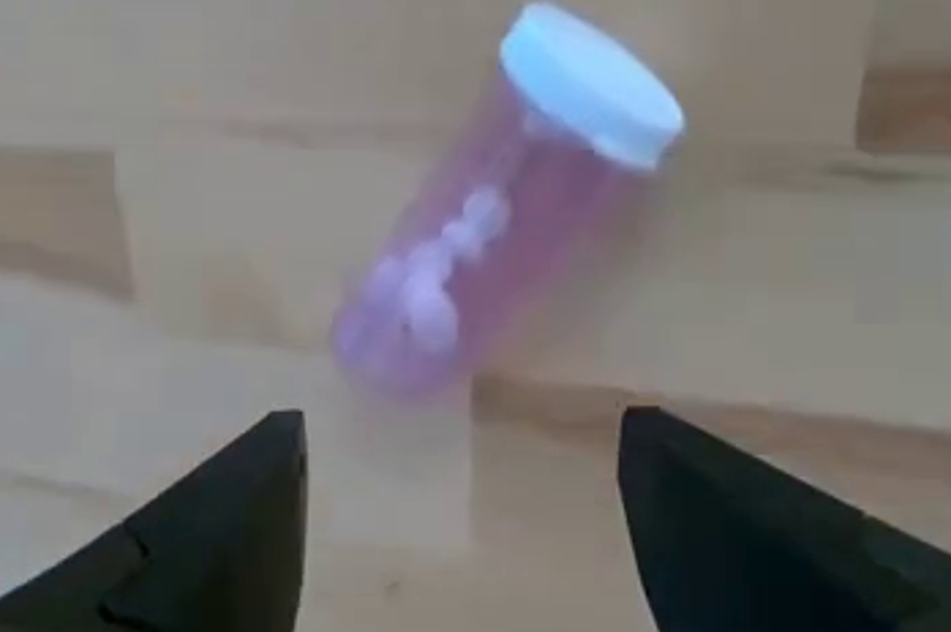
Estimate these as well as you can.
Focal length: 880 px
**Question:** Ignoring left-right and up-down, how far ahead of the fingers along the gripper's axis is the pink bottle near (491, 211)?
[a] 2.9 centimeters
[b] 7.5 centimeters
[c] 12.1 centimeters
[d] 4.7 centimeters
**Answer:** [d] 4.7 centimeters

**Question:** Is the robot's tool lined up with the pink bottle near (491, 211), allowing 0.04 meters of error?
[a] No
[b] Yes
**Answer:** [b] Yes

